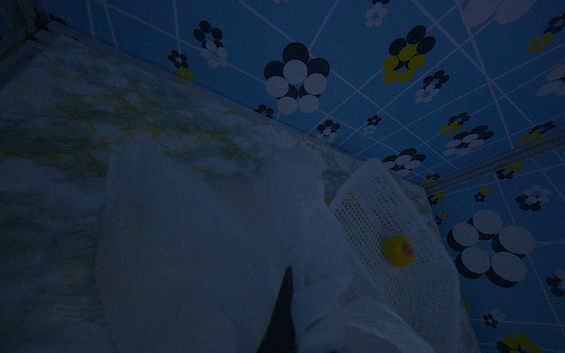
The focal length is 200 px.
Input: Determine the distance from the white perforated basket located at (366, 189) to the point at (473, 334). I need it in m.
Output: Roughly 0.524 m.
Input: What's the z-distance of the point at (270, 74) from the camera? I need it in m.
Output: Roughly 0.447 m.
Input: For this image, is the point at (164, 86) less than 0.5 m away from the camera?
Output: Yes.
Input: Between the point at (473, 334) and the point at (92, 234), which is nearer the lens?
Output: The point at (92, 234).
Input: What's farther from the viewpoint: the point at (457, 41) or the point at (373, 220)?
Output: The point at (373, 220).
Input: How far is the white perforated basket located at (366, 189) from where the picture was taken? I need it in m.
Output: Roughly 0.535 m.
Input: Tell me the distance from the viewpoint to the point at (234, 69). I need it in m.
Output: Roughly 0.436 m.
